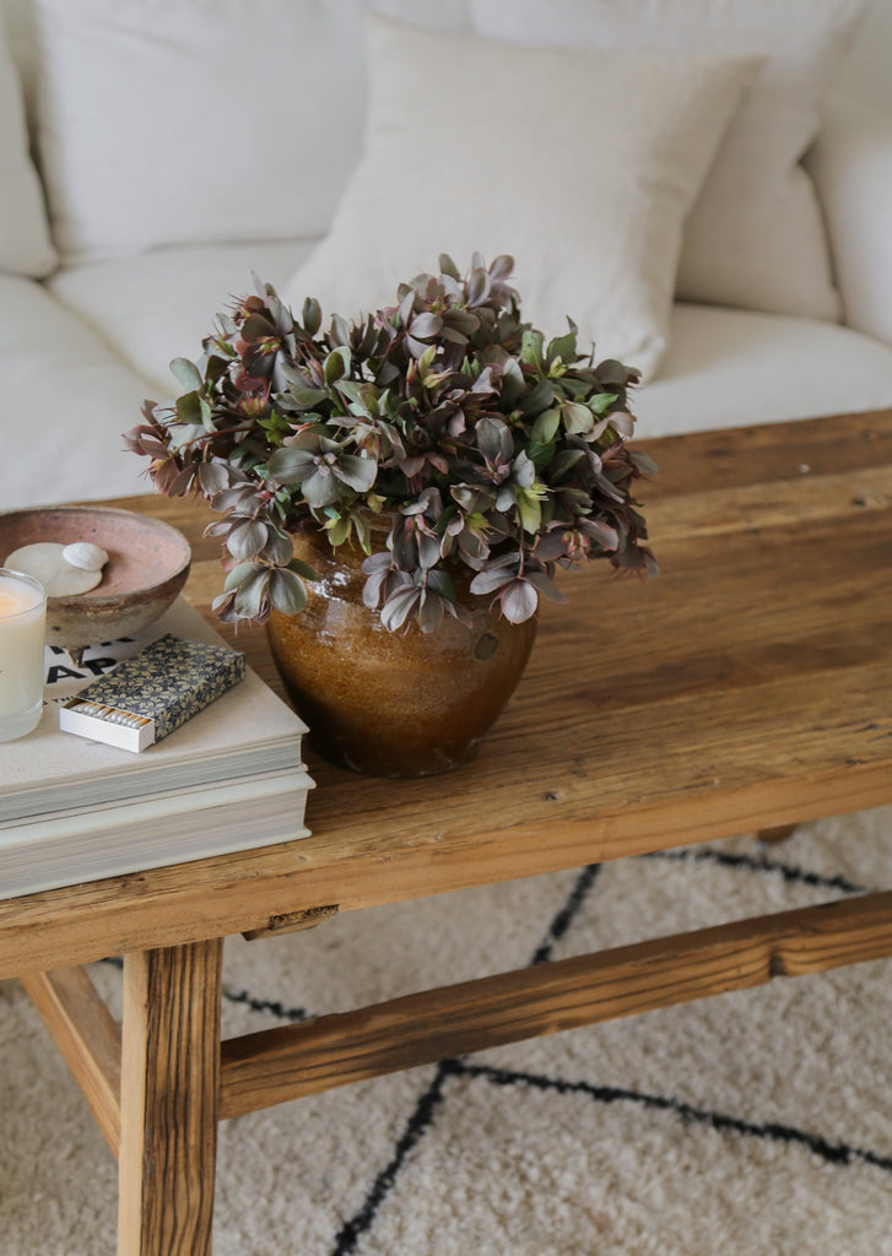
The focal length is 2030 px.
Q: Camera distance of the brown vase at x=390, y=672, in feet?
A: About 4.2 feet.
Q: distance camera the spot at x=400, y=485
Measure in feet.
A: About 4.1 feet.
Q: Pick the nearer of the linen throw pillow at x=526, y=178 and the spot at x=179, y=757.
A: The spot at x=179, y=757.
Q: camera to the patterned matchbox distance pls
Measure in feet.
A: About 4.1 feet.
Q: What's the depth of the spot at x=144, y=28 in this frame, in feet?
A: About 8.1 feet.
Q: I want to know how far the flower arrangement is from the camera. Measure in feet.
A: About 4.0 feet.
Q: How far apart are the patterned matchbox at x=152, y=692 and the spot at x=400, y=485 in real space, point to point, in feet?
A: About 0.7 feet.
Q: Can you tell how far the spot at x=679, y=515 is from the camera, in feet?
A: About 5.7 feet.
